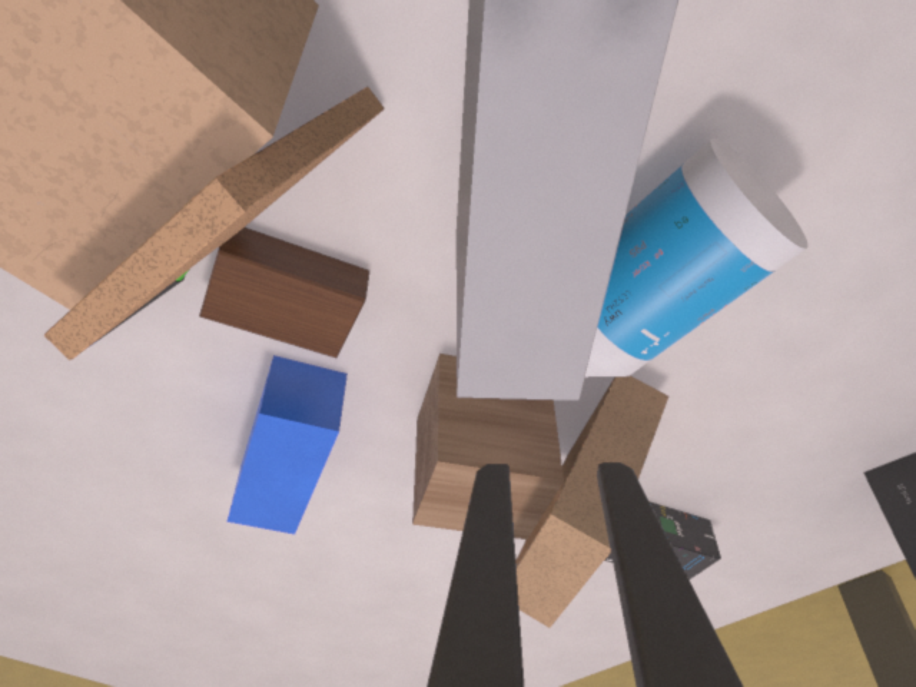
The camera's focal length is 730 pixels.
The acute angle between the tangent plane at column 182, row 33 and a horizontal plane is 90°.
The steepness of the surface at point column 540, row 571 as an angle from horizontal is 27°.
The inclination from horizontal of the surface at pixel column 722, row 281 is 1°.
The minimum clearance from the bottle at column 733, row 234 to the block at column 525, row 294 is 0.5 centimetres.
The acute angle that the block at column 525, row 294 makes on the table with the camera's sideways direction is 87°.
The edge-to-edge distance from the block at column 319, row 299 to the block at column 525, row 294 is 4.8 centimetres.
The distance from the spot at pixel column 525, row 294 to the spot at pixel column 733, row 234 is 9.9 centimetres.
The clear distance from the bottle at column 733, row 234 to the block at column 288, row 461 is 10.2 centimetres.
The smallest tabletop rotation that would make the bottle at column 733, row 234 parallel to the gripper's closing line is 50°.
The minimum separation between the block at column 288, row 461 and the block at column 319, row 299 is 3.4 centimetres.
